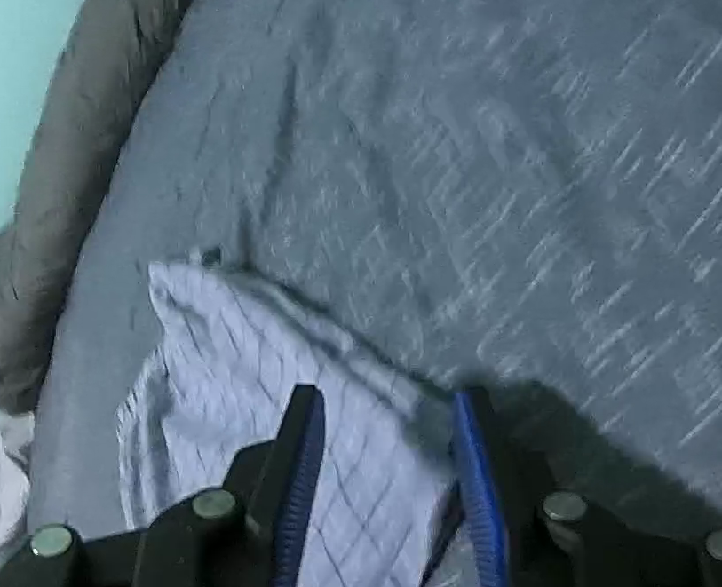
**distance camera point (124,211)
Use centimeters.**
Somewhere near 69.5 cm.

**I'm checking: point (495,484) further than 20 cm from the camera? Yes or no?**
no

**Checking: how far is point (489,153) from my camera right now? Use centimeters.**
16.1 cm from the camera.

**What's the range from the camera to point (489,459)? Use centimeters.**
It's about 9.6 cm away.

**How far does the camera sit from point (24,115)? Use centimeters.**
Estimated at 102.1 cm.

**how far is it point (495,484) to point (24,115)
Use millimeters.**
They're about 1292 mm apart.

